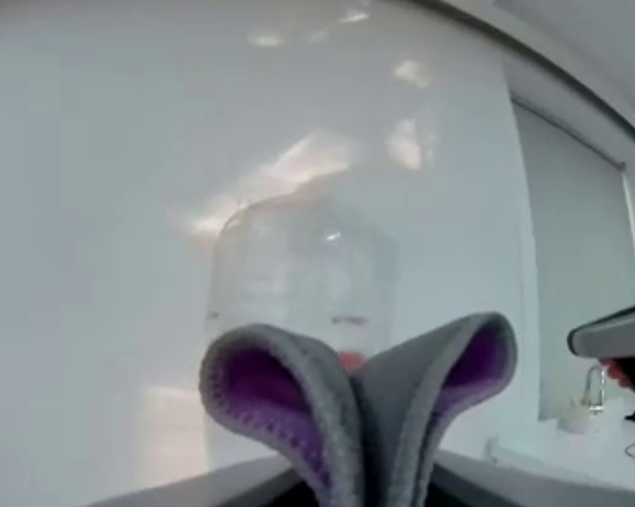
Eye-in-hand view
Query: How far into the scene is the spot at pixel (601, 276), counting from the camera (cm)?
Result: 126.6 centimeters
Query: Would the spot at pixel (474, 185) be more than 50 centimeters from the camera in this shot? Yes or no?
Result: yes
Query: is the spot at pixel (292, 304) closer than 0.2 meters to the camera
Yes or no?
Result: no
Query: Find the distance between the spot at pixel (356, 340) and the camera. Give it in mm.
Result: 387 millimeters
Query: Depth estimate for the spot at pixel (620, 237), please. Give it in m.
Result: 1.419 meters
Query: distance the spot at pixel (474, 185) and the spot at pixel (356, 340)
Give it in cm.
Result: 88.2 centimeters
